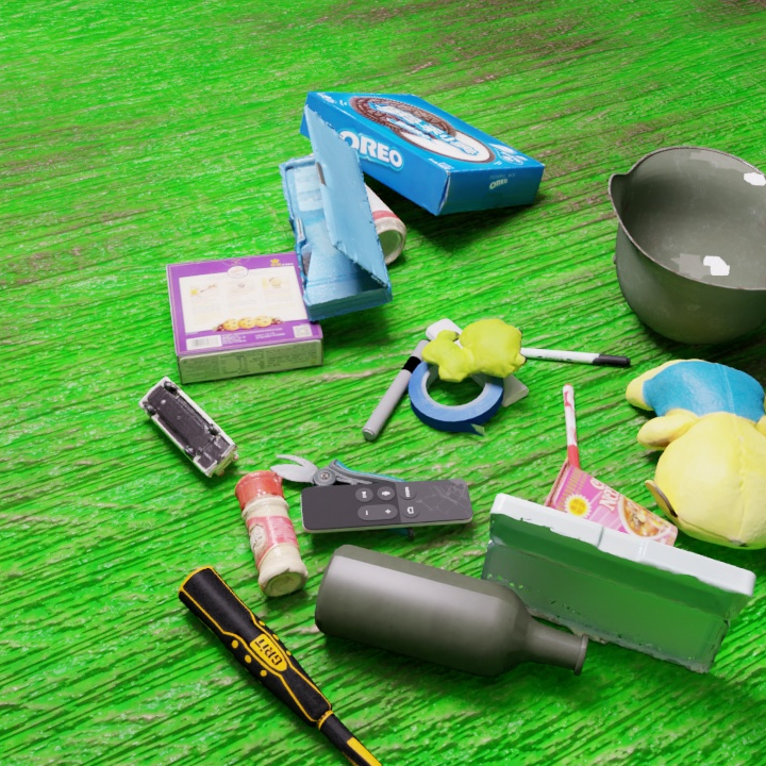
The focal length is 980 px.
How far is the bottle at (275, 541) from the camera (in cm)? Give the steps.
Edges: (255, 471), (287, 595)
True size across the line of sight ≈ 10.7 cm
Size in pixels = √((287 − 255)² + (595 − 471)²) = 128 px
Distance from the camera = focal length × true size / size in pixels = 980 × 10.7 / 128 = 81.9 cm
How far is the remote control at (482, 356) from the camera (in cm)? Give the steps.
Edges: (423, 349), (528, 393)
True size across the line of sight ≈ 11.7 cm
Size in pixels = √((528 − 423)² + (393 − 349)²) = 114 px
Distance from the camera = focal length × true size / size in pixels = 980 × 11.7 / 114 = 100.6 cm
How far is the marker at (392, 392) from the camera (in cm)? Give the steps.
Edges: (427, 340), (365, 439)
True size across the line of sight ≈ 11.5 cm
Size in pixels = √((427 − 365)² + (439 − 340)²) = 117 px
Distance from the camera = focal length × true size / size in pixels = 980 × 11.5 / 117 = 96.3 cm
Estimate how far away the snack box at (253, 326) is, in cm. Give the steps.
Edges: (174, 345), (321, 327)
True size across the line of sight ≈ 15.3 cm
Size in pixels = √((321 − 174)² + (345 − 327)²) = 148 px
Distance from the camera = focal length × true size / size in pixels = 980 × 15.3 / 148 = 101.3 cm
